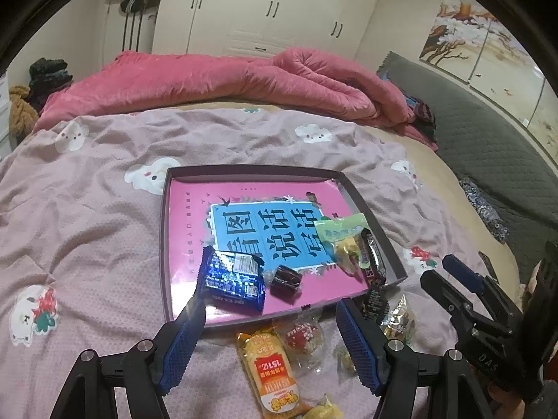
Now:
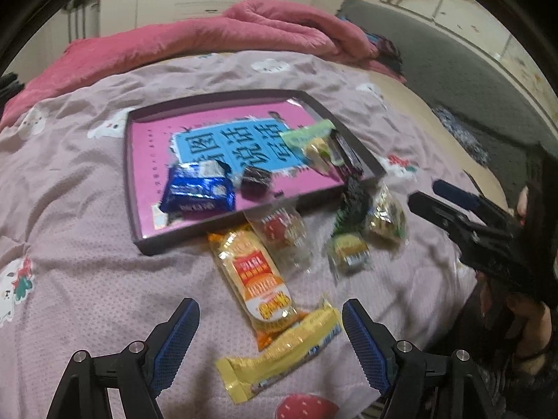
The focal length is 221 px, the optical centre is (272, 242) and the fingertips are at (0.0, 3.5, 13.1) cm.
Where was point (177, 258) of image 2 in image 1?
[205, 348]
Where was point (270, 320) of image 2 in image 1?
[278, 412]
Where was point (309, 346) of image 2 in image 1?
out of view
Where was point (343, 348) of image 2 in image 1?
out of view
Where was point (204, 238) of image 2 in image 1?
[232, 333]
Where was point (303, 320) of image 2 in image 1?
[306, 414]
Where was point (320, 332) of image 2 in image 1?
out of view
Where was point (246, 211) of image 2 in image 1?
[274, 319]
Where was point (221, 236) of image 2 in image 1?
[248, 336]
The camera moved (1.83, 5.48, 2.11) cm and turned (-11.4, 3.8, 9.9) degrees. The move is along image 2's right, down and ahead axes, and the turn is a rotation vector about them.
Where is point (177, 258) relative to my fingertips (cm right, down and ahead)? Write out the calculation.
In image 1: (205, 348)
Lens distortion: too large to triangulate
Estimated depth ≈ 16.6 cm
Right of the camera ≈ -7.7 cm
Down from the camera ≈ 1.3 cm
From the fingertips = (right, down, depth) − fingertips = (-7.7, 1.3, 16.6) − (0.0, 3.5, 13.1) = (-7.7, -2.2, 3.5) cm
If I closed now, would that point be between the fingertips? no
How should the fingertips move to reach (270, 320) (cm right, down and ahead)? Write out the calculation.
In image 1: (278, 412)
Lens distortion: too large to triangulate
Estimated depth ≈ 15.5 cm
Right of the camera ≈ -0.2 cm
Down from the camera ≈ 5.7 cm
From the fingertips = (right, down, depth) − fingertips = (-0.2, 5.7, 15.5) − (0.0, 3.5, 13.1) = (-0.2, 2.2, 2.4) cm
If I closed now, would that point be between the fingertips? no
